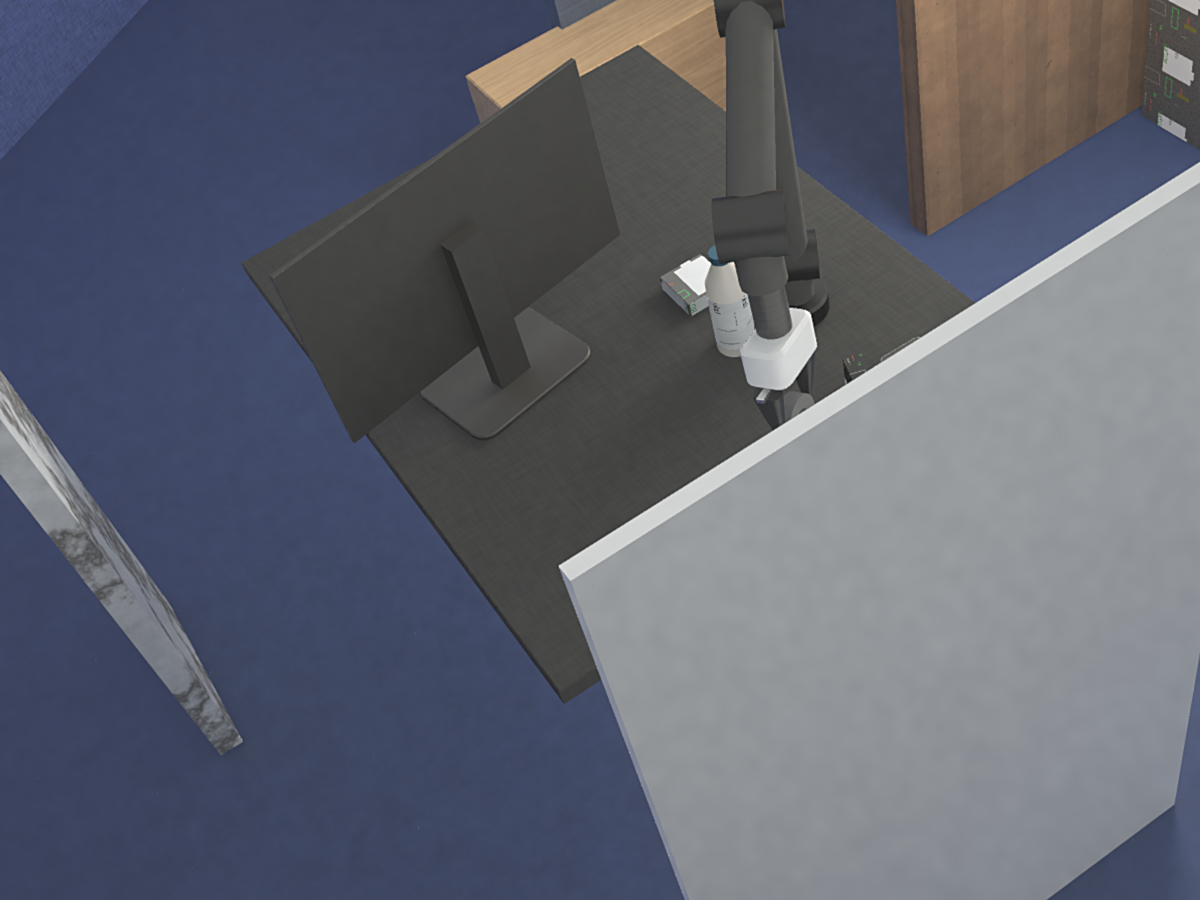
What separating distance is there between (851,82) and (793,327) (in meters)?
2.340

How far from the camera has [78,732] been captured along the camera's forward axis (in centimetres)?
301.9

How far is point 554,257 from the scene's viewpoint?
85.90 inches

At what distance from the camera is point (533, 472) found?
210.2 cm

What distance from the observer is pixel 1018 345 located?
1.429 metres

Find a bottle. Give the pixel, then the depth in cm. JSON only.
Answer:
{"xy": [727, 306], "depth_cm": 209.1}

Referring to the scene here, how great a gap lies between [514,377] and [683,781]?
2.616ft

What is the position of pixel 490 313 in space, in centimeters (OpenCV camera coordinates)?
(-15.1, -18.8, 210.8)

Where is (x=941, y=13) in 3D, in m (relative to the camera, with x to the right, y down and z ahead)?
(0.675, -0.863, 3.030)

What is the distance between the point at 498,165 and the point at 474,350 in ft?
1.113

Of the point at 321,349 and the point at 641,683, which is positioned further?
the point at 321,349

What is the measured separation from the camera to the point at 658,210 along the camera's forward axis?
2.402 metres

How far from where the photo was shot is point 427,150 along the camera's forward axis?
4.014 meters

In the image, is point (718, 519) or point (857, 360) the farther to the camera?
point (857, 360)

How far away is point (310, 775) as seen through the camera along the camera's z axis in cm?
284.6

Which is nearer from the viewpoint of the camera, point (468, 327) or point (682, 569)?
point (682, 569)

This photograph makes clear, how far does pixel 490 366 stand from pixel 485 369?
0.197ft

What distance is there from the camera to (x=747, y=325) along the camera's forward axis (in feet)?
6.990
